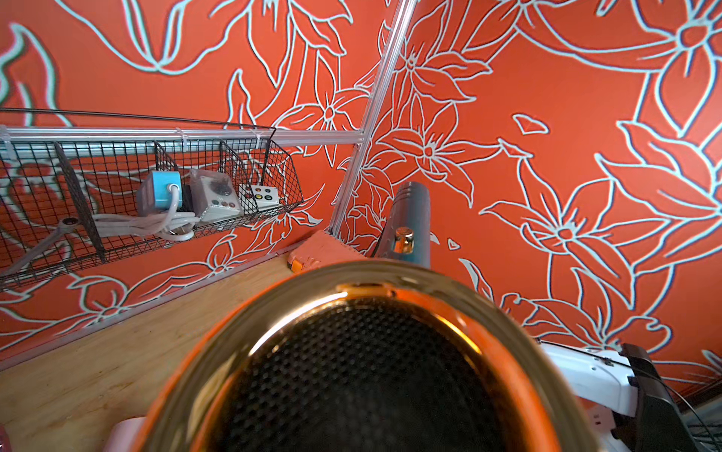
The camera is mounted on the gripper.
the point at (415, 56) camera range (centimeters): 74.4
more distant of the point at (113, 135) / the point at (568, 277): point at (568, 277)
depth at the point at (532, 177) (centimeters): 63.6
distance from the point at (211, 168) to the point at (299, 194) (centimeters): 29.7
